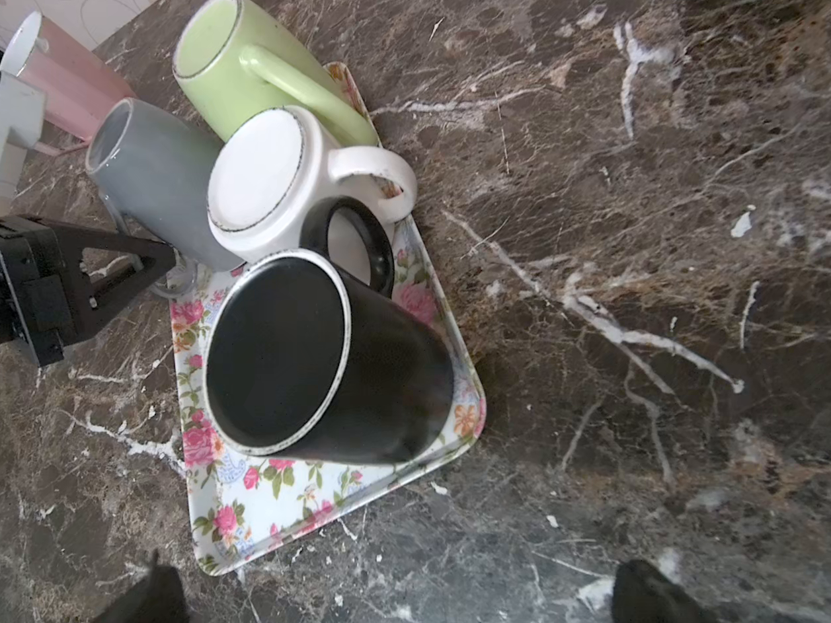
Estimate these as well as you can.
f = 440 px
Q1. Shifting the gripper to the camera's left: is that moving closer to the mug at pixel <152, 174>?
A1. yes

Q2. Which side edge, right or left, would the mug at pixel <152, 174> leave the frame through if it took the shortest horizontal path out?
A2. left

